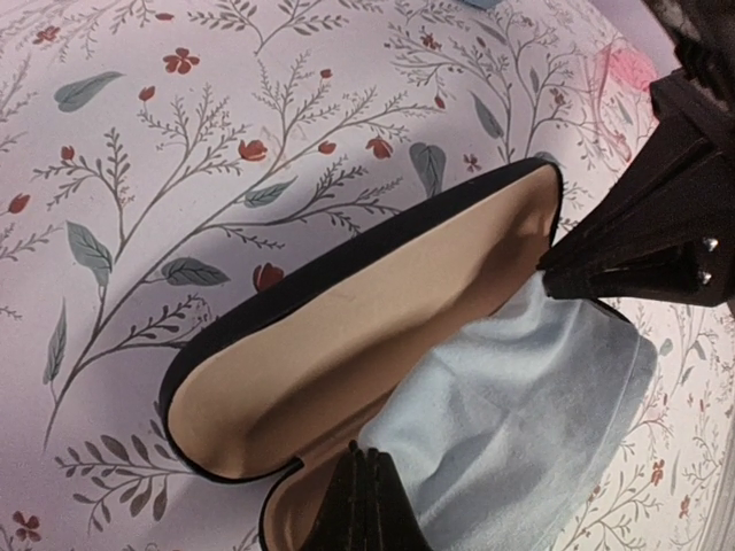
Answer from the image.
[request] Checking: how far is point [690, 254] from my camera right now?
[reply] 4.5 in
[request] Compute the norm of the vector from point [433, 140] to point [642, 527].
[reply] 10.3 in
[request] In this picture, how far from the camera is point [163, 290]?
[reply] 4.7 in
[request] So how far away from us is point [136, 395] in this picture?
[reply] 4.2 in
[request] Estimate depth: point [642, 527].
[reply] 6.4 in
